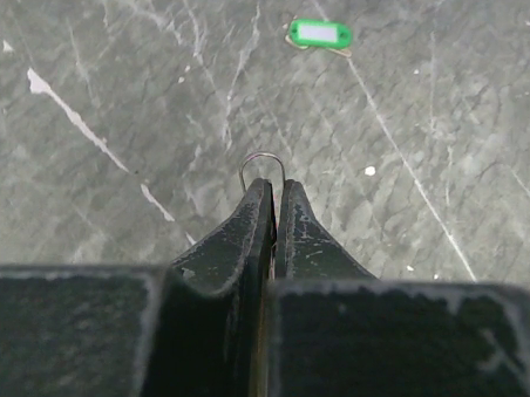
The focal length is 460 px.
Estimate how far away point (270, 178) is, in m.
0.300
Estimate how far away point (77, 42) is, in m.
0.318
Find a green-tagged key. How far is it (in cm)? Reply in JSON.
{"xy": [307, 33], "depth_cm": 35.3}
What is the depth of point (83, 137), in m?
0.289
